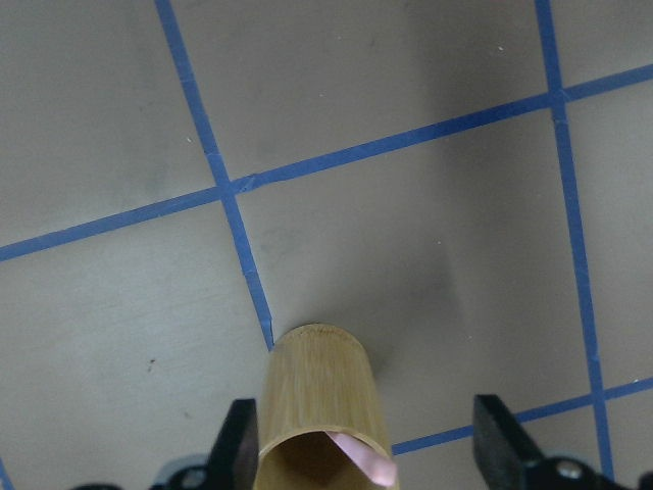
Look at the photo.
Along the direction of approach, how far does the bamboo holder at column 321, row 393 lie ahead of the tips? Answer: 10.2 centimeters
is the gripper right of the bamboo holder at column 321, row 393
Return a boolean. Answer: true
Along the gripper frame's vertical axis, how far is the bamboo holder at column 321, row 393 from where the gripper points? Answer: down 3.4 centimeters
